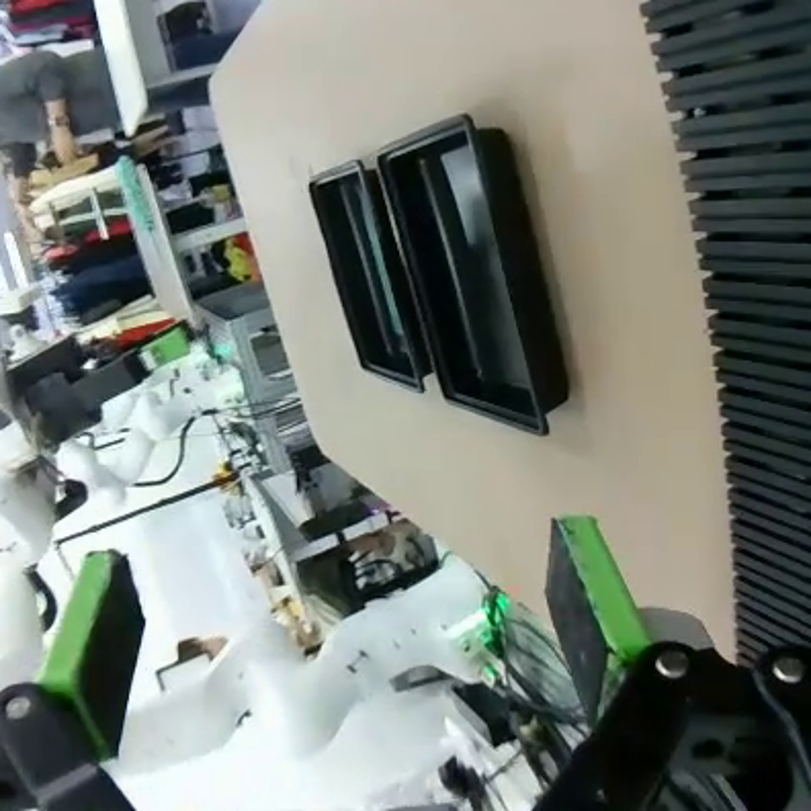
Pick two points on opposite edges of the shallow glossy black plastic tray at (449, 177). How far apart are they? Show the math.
Actual span ≈ 19.4 cm
Edge pixels: (435, 125), (519, 427)
Span in the image = √((519 − 435)² + (427 − 125)²) = 313 px
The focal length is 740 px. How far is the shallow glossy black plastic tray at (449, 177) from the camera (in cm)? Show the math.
Depth = focal length × actual span ÷ span in the image = 740 × 19.4 ÷ 313 = 45.9 cm
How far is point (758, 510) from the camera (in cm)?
28.8
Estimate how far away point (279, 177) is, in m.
0.852
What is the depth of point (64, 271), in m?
3.760
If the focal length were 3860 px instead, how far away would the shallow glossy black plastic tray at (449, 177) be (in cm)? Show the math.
Depth = focal length × actual span ÷ span in the image = 3860 × 19.4 ÷ 313 = 239.2 cm
